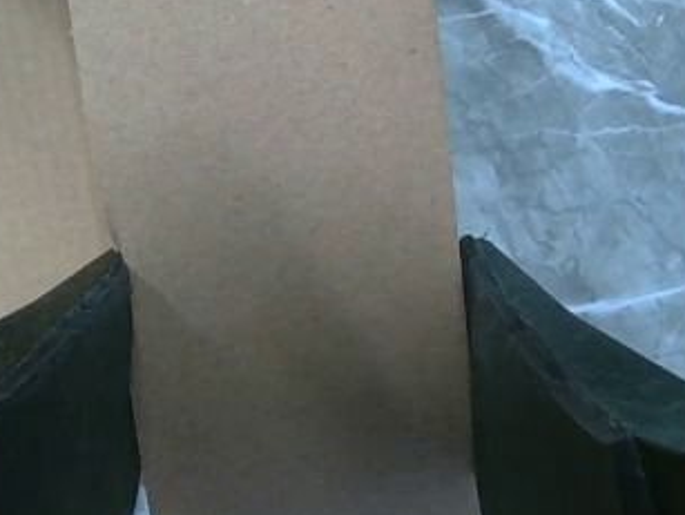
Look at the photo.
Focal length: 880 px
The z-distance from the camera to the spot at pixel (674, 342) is 0.240 m.
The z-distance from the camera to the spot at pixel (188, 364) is 0.127 m.
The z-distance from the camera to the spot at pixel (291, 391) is 0.130 m.
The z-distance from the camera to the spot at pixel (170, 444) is 0.130 m.
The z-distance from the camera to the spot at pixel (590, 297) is 0.233 m.
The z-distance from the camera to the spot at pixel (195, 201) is 0.121 m.
